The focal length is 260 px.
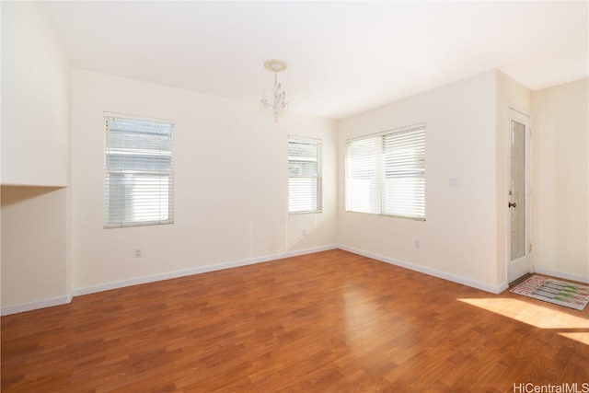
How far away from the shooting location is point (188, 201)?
375cm

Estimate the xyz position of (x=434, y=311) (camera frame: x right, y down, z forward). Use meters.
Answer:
(1.43, 1.18, 2.61)

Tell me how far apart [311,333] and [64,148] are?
317cm

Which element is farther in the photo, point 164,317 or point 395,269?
point 395,269

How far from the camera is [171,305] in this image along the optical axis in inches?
111

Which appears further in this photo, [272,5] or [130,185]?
[130,185]

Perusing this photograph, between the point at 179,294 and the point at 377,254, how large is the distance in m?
3.23

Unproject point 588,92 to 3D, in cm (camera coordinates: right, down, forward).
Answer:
(374, -132, 325)

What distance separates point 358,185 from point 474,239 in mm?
2157

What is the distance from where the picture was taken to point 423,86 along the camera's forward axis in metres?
3.61

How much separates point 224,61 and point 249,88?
31.1 inches

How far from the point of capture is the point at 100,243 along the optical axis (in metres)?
3.20

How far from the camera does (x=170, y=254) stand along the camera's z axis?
11.9 feet

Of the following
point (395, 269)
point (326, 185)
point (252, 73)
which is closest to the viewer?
point (252, 73)

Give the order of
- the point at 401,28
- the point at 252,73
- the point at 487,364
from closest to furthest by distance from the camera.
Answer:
the point at 487,364, the point at 401,28, the point at 252,73

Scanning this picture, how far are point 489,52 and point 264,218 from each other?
3.65 metres

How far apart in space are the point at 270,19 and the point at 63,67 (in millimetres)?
2260

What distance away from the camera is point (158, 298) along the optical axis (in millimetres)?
2980

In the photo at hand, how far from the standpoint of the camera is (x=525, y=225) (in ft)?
11.9

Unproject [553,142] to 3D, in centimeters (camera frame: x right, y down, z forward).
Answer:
(359, -75, 354)

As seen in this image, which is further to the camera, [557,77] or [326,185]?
[326,185]

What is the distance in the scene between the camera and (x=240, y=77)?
10.8ft

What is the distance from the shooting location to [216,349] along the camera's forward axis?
203 centimetres
